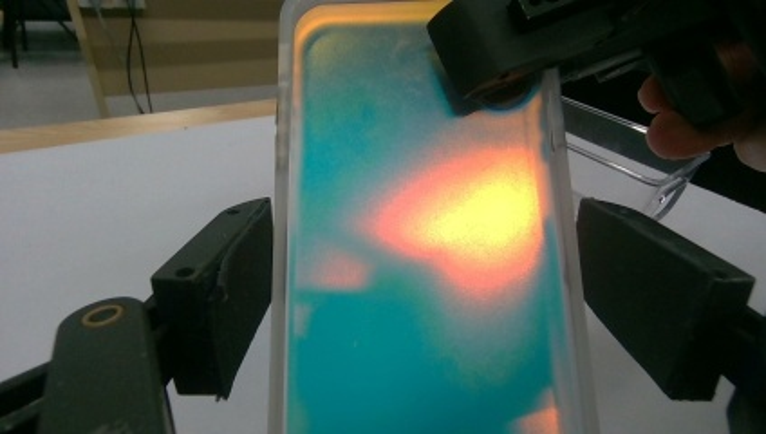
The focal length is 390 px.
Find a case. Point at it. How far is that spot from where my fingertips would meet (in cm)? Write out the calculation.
Where the fingertips would meet: pixel (418, 224), depth ~ 11.2 cm
Case: pixel (429, 326), depth ~ 8.4 cm
Ahead = object depth - fingertip depth = 8.4 - 11.2 = -2.8 cm
Right of the fingertips ~ 0.0 cm
Down from the fingertips ~ 2.1 cm
Total distance = sqrt(ahead**2 + right**2 + down**2) = sqrt((-2.8)**2 + 0.0**2 + 2.1**2) = 3.5 cm
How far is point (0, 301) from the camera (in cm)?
19.2
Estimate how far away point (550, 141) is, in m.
0.10
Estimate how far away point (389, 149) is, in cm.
9.8
